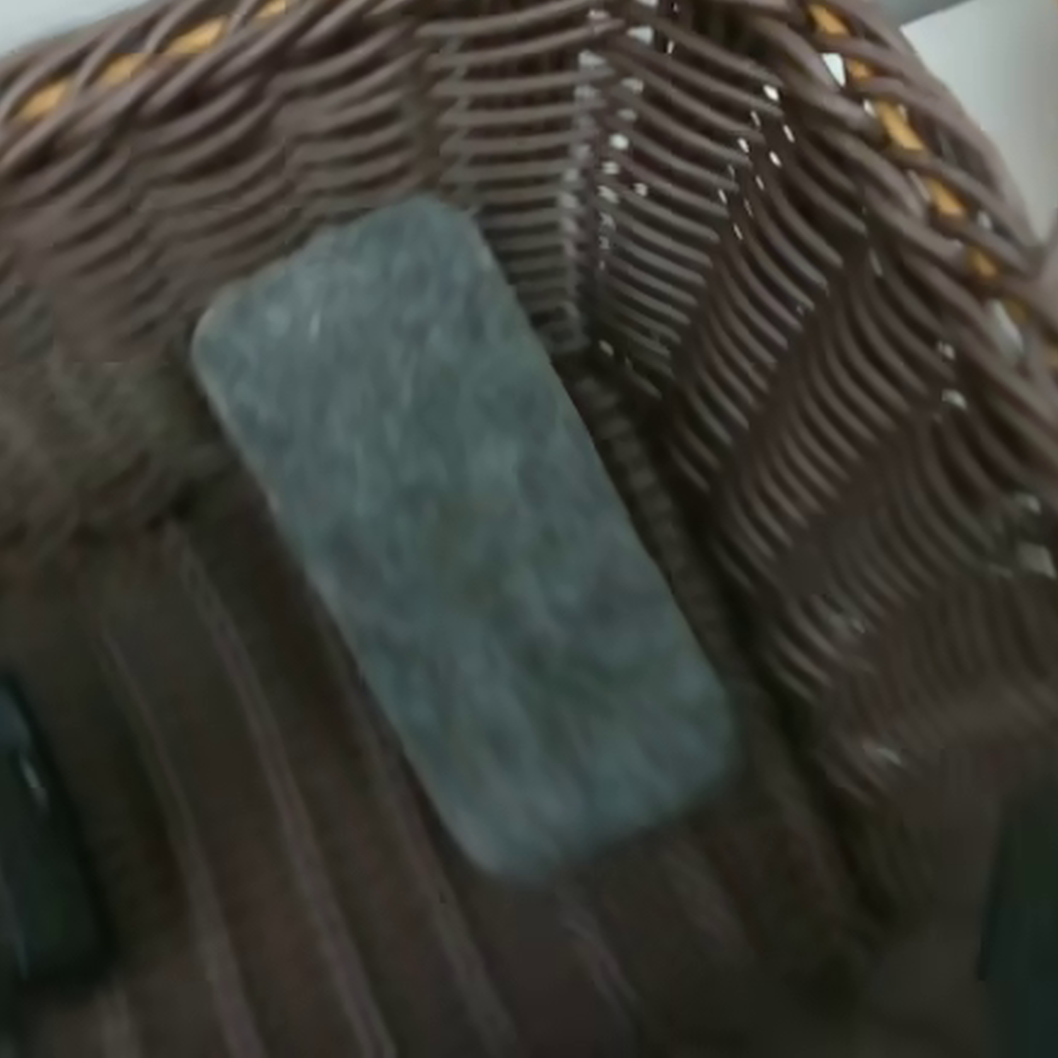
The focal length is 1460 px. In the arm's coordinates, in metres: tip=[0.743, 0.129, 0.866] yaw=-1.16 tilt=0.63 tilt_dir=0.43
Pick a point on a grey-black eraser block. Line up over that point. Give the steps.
Grey-black eraser block: pixel (464, 527)
Spot straight below the gripper: (481, 835)
Gap right in the picture ~ -0.002 m
Gap up in the picture ~ 0.055 m
Picture right, in the arm's axes = (cos(yaw), sin(yaw)) = (cos(-1.16), sin(-1.16)) = (0.399, -0.917)
Picture up, in the arm's axes = (-sin(yaw), cos(yaw)) = (0.917, 0.399)
Move = gap right * picture right + gap up * picture up = -0.002 * (0.399, -0.917) + 0.055 * (0.917, 0.399) = (0.050, 0.024) m
Goal = tip + move = (0.743, 0.129) + (0.050, 0.024) = (0.793, 0.153) m
Distance to move = sqrt(0.050**2 + 0.024**2) = 0.055 m
Lined up before the move (within 0.02 m)? 0.055 >= 0.02, so no
